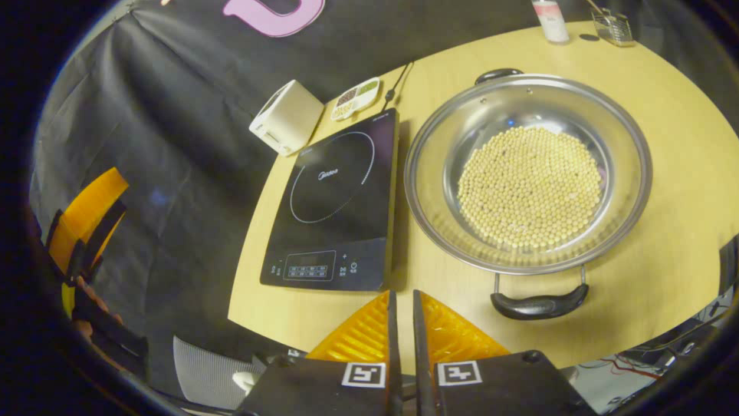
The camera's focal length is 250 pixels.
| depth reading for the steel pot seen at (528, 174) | 25.2 centimeters |
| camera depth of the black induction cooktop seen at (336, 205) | 37.9 centimeters |
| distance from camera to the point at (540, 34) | 35.0 centimeters |
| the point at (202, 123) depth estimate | 69.2 centimeters |
